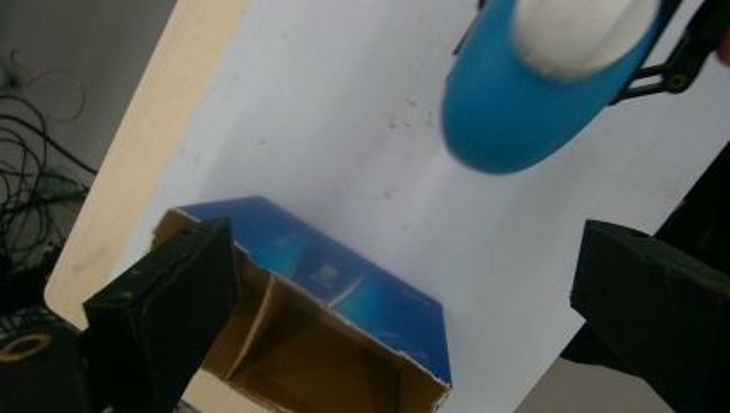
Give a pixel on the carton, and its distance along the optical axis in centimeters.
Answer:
(345, 284), 32.4 centimeters

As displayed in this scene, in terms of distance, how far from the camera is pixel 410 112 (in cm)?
40.3

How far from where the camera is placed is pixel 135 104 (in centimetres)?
45.4

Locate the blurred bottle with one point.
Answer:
(534,95)

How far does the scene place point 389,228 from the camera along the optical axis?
42.1cm

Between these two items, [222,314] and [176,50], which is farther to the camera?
[176,50]

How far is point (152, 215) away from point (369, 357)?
313mm

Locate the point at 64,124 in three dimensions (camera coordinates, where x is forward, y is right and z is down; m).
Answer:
(1.244, -1.010, -0.276)

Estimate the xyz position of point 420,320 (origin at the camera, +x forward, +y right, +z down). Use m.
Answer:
(0.342, 0.051, 0.104)

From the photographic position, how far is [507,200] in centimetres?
40.1

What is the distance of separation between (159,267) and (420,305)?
33.8 centimetres

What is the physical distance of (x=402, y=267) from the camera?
42.5cm

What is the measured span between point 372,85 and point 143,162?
296 millimetres

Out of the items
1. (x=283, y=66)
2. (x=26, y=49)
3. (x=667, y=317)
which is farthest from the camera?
(x=26, y=49)

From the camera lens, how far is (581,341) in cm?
49.2

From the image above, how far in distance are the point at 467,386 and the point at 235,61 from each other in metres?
0.459

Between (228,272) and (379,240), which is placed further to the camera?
(379,240)

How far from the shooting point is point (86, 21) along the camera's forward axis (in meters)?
1.183

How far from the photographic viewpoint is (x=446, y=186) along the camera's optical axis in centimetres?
40.8
